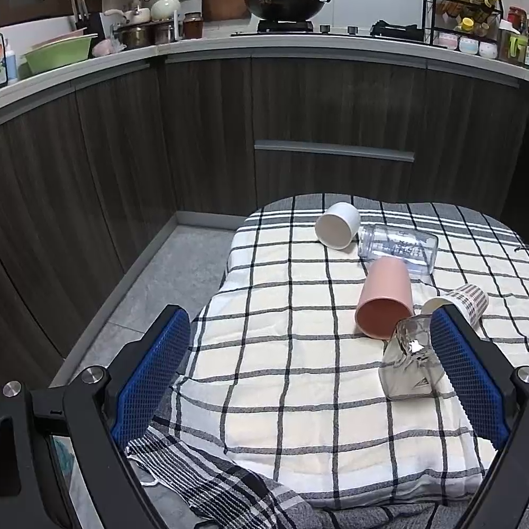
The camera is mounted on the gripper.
The vector from the pink cup at (385, 303) to the white cup at (335, 229) has a length of 0.193 m.
The real width of the white cup at (335, 229) is roughly 0.065 m.
As far as I can tell, the white cup at (335, 229) is 0.551 m from the camera.
